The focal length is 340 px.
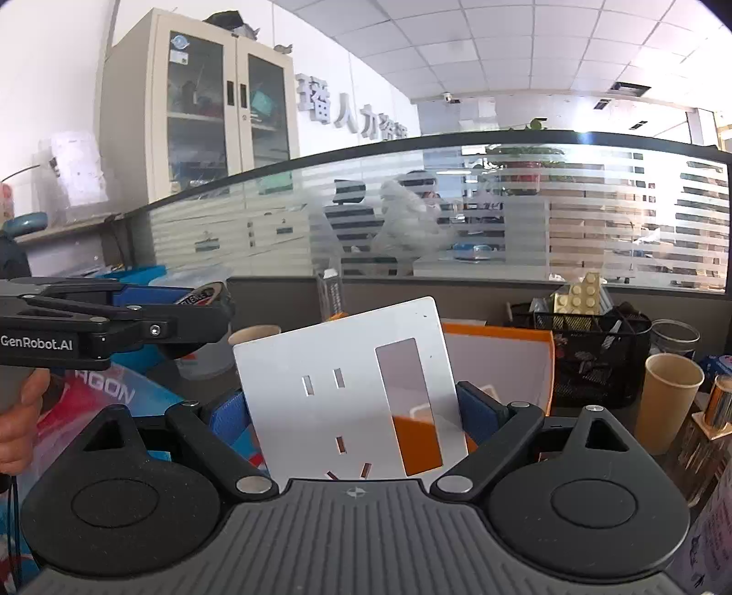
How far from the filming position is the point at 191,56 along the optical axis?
886 millimetres

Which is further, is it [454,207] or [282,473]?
[454,207]

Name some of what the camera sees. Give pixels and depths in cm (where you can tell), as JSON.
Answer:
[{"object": "paper cup", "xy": [670, 398]}, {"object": "black mesh organiser", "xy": [590, 362]}, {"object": "white socket cover plate", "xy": [320, 389], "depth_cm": 12.1}, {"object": "tape", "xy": [204, 295], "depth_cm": 16.8}]

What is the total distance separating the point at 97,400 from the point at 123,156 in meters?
0.850

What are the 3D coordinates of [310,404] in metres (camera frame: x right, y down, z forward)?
(-0.015, 0.036, 0.119)

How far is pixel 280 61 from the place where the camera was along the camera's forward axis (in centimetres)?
131.2

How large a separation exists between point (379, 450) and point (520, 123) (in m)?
5.297

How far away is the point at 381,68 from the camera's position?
3199 mm

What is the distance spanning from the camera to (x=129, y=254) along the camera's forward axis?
945mm

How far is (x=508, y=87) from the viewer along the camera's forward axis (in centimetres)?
357.5

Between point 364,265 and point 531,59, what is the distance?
387.0 cm

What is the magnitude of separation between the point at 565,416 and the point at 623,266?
23.1 cm

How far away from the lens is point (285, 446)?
11.4 centimetres

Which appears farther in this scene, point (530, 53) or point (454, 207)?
point (530, 53)

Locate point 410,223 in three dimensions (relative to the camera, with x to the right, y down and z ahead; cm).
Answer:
(8.8, -12.5, 51.4)

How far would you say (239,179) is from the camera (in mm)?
646

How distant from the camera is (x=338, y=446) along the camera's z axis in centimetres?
11.6

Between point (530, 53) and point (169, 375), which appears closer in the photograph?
point (169, 375)
